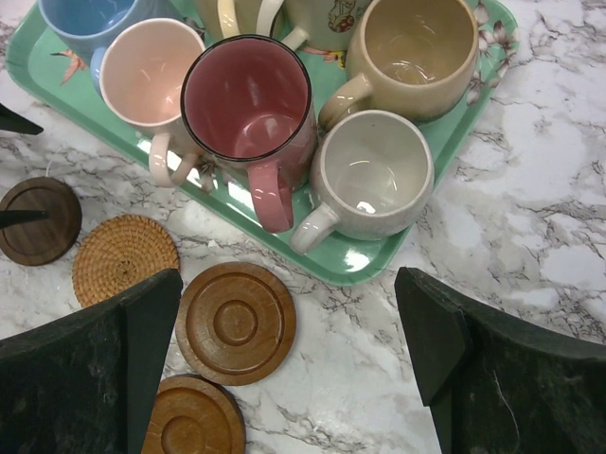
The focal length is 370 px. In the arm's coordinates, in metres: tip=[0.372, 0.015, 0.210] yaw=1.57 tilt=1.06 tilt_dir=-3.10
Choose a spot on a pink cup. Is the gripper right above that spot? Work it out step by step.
Pink cup: pixel (247, 106)
Going straight down, the gripper lands at: (313, 285)
Offset right in the picture ≈ -0.051 m
Offset up in the picture ≈ 0.150 m
Picture right, in the arm's axes = (cos(yaw), sin(yaw)) = (cos(1.57), sin(1.57)) = (0.001, 1.000)
Picture up, in the arm's axes = (-sin(yaw), cos(yaw)) = (-1.000, 0.001)
Move = offset right × picture right + offset up × picture up = -0.051 × (0.001, 1.000) + 0.150 × (-1.000, 0.001) = (-0.150, -0.051) m
Target = tip + move = (0.372, 0.015) + (-0.150, -0.051) = (0.222, -0.036) m
Distance to move = √((-0.150)² + (-0.051)²) = 0.158 m
Lined up (within 0.02 m)? 0.158 ≥ 0.02, so no
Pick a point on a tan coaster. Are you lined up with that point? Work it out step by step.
Tan coaster: pixel (129, 248)
Going straight down, the gripper lands at: (313, 285)
Offset right in the picture ≈ -0.176 m
Offset up in the picture ≈ 0.038 m
Picture right, in the arm's axes = (cos(yaw), sin(yaw)) = (cos(1.57), sin(1.57)) = (0.001, 1.000)
Picture up, in the arm's axes = (-sin(yaw), cos(yaw)) = (-1.000, 0.001)
Move = offset right × picture right + offset up × picture up = -0.176 × (0.001, 1.000) + 0.038 × (-1.000, 0.001) = (-0.038, -0.176) m
Target = tip + move = (0.372, 0.015) + (-0.038, -0.176) = (0.334, -0.161) m
Distance to move = √((-0.038)² + (-0.176)²) = 0.180 m
Lined up (within 0.02 m)? 0.180 ≥ 0.02, so no
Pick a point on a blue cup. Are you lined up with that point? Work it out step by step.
Blue cup: pixel (87, 24)
Going straight down, the gripper lands at: (313, 285)
Offset right in the picture ≈ -0.197 m
Offset up in the picture ≈ 0.235 m
Picture right, in the arm's axes = (cos(yaw), sin(yaw)) = (cos(1.57), sin(1.57)) = (0.001, 1.000)
Picture up, in the arm's axes = (-sin(yaw), cos(yaw)) = (-1.000, 0.001)
Move = offset right × picture right + offset up × picture up = -0.197 × (0.001, 1.000) + 0.235 × (-1.000, 0.001) = (-0.235, -0.197) m
Target = tip + move = (0.372, 0.015) + (-0.235, -0.197) = (0.137, -0.182) m
Distance to move = √((-0.235)² + (-0.197)²) = 0.307 m
Lined up (within 0.02 m)? 0.307 ≥ 0.02, so no
